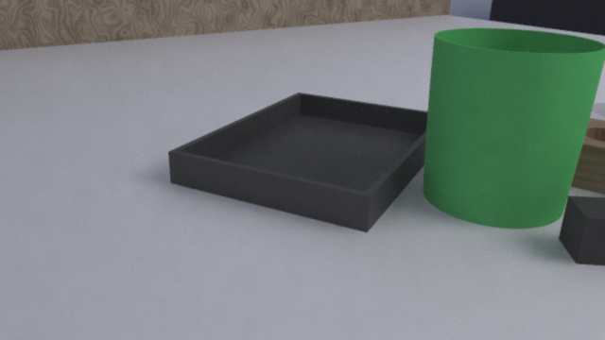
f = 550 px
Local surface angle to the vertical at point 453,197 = 3°
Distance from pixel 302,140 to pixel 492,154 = 6.8 inches
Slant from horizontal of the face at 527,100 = 89°
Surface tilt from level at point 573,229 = 90°
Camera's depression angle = 22°
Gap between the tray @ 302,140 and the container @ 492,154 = 0.3 inches
